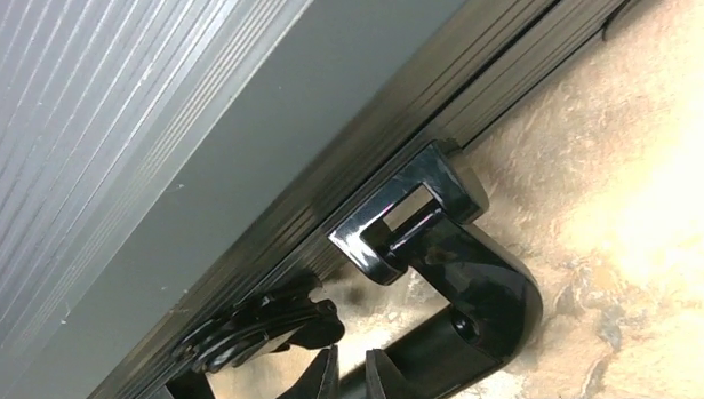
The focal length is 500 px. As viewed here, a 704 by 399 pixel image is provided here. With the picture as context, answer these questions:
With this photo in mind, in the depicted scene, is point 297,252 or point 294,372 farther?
point 294,372

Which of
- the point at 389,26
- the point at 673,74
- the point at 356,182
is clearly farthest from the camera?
the point at 673,74

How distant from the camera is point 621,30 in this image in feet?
0.442

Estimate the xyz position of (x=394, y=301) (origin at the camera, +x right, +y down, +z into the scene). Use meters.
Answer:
(0.015, 0.036, 0.175)

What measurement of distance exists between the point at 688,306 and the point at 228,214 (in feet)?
0.407

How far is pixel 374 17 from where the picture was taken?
6.8 centimetres

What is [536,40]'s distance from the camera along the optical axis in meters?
0.095

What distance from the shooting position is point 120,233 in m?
0.091

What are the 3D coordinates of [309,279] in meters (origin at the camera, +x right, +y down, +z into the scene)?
(-0.013, 0.025, 0.154)

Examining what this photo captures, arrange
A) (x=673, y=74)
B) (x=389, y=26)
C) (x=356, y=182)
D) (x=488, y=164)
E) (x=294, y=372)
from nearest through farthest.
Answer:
1. (x=389, y=26)
2. (x=356, y=182)
3. (x=673, y=74)
4. (x=488, y=164)
5. (x=294, y=372)

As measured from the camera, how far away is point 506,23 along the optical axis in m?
0.081

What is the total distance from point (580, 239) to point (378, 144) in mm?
83

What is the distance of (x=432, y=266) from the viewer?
0.410 ft

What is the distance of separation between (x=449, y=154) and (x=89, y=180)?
0.074 meters

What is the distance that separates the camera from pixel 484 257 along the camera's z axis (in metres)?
0.125

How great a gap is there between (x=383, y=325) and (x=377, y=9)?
0.431ft

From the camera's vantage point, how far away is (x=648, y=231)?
5.28 inches

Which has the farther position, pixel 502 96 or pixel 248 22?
pixel 502 96

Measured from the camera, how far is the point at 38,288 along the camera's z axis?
0.107 metres

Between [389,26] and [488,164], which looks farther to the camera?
[488,164]

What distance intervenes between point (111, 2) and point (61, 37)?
16mm

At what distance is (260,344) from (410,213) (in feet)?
0.186

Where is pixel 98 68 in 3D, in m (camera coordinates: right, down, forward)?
(-0.045, -0.023, 0.091)
